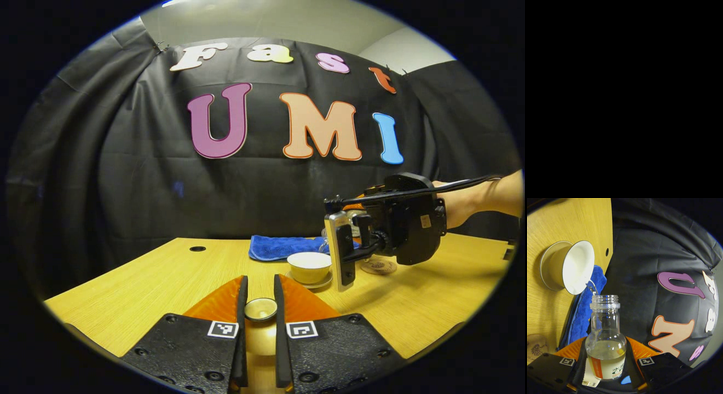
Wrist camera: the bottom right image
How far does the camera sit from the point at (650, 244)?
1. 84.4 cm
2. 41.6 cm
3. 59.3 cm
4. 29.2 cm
3.
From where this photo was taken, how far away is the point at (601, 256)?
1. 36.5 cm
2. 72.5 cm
1.
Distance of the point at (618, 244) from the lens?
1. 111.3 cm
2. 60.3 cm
2.
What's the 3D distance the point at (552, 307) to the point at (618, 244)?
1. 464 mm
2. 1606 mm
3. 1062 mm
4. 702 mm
4.
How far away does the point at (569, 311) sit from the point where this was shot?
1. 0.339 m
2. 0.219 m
2.
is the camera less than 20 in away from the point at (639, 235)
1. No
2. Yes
1.
